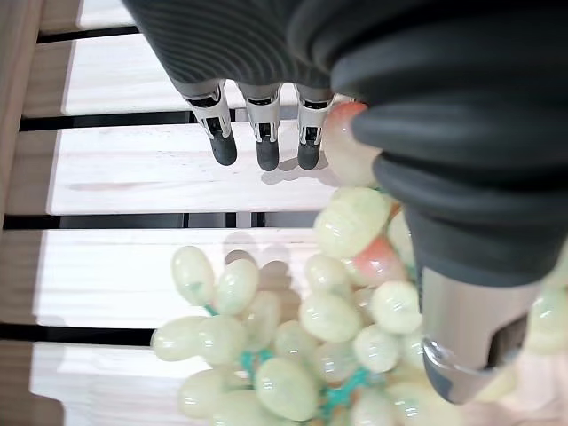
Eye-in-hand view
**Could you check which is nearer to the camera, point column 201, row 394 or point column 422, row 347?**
Point column 422, row 347.

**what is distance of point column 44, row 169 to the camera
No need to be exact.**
8 inches.

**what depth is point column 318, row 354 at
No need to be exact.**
6 inches.

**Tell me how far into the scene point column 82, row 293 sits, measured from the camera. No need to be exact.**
8 inches.

